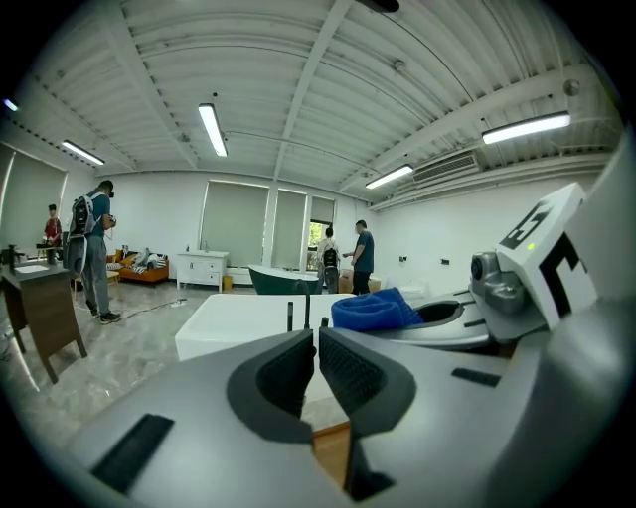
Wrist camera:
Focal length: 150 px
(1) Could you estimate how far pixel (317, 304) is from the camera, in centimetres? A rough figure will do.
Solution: About 128 centimetres
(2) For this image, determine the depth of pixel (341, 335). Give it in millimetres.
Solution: About 90 millimetres
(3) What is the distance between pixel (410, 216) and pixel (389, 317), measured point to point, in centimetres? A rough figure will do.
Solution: About 441 centimetres
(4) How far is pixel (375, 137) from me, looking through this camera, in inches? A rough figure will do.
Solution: About 78 inches
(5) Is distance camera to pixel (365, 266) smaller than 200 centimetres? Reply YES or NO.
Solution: NO
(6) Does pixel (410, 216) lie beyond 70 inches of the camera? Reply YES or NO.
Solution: YES
